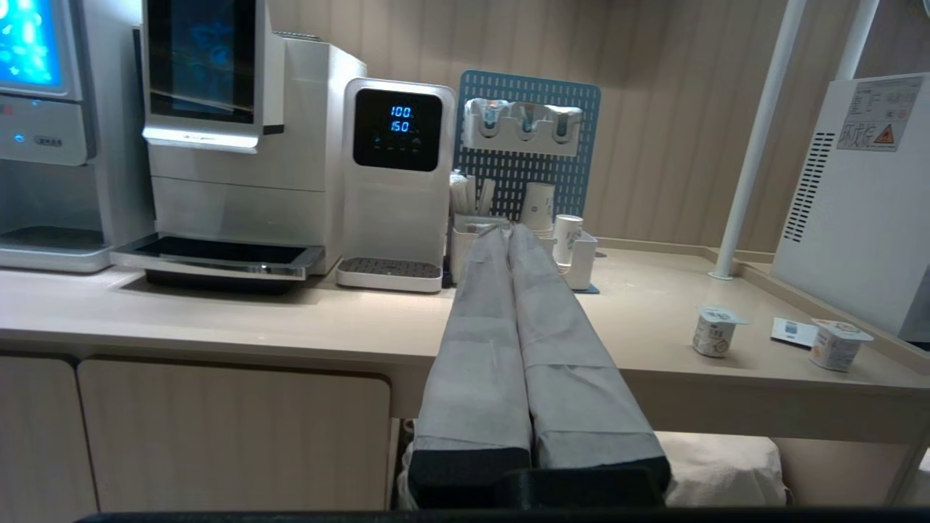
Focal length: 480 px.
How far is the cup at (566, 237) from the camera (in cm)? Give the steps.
Physical span ~ 9.4 cm
Edges: (563, 264), (570, 215)
Apparent span = sqrt((570 - 563)**2 + (264 - 215)**2) = 49 px
Distance = focal length * physical span / apparent span = 480 * 9.4 / 49 = 92.1 cm
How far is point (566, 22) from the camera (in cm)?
115.3
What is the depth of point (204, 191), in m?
0.804
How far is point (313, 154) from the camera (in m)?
0.795
